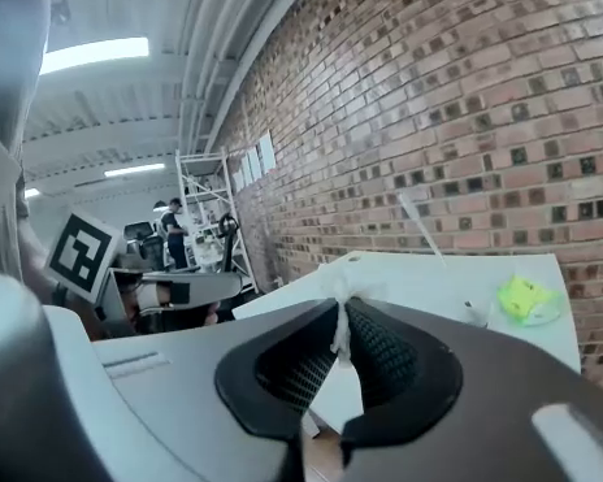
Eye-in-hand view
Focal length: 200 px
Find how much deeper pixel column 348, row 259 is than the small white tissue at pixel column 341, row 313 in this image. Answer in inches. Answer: 29.1 inches.
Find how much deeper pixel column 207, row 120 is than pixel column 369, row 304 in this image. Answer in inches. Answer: 107.3 inches.
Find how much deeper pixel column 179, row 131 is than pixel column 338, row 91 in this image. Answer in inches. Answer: 80.1 inches.
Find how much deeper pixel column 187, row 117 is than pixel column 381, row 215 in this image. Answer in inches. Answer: 67.6 inches.
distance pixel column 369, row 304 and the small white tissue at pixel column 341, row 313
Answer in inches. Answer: 0.7 inches.
